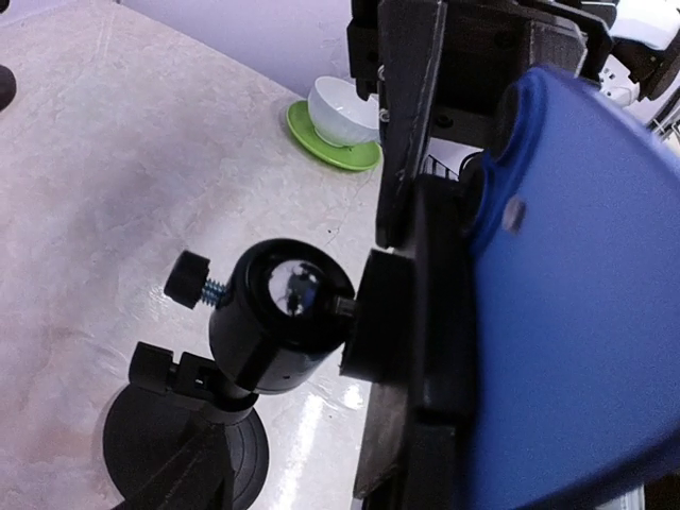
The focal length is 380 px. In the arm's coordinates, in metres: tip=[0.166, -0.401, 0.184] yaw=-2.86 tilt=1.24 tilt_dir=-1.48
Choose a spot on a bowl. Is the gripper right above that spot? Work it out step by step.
Bowl: pixel (343, 119)
Going straight down, the gripper lands at: (219, 487)
Gap right in the picture: about 0.061 m
Gap up in the picture: about 0.400 m
Picture right, in the arm's axes = (cos(yaw), sin(yaw)) = (cos(-2.86), sin(-2.86)) = (-0.961, -0.278)
Picture up, in the arm's axes = (-sin(yaw), cos(yaw)) = (0.278, -0.961)
Move = gap right * picture right + gap up * picture up = 0.061 * (-0.961, -0.278) + 0.400 * (0.278, -0.961) = (0.053, -0.401) m
Target = tip + move = (0.166, -0.401) + (0.053, -0.401) = (0.219, -0.802) m
Length of the move = sqrt(0.053^2 + (-0.401)^2) = 0.404 m
Lined up (within 0.02 m)? 0.404 >= 0.02, so no
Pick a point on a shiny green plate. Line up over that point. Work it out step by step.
Shiny green plate: pixel (357, 158)
Going straight down, the gripper lands at: (219, 487)
Gap right in the picture: about 0.109 m
Gap up in the picture: about 0.409 m
Picture right, in the arm's axes = (cos(yaw), sin(yaw)) = (cos(-2.86), sin(-2.86)) = (-0.961, -0.278)
Picture up, in the arm's axes = (-sin(yaw), cos(yaw)) = (0.278, -0.961)
Move = gap right * picture right + gap up * picture up = 0.109 * (-0.961, -0.278) + 0.409 * (0.278, -0.961) = (0.009, -0.423) m
Target = tip + move = (0.166, -0.401) + (0.009, -0.423) = (0.175, -0.824) m
Length of the move = sqrt(0.009^2 + (-0.423)^2) = 0.423 m
Lined up already (within 0.02 m)? 0.423 >= 0.02, so no
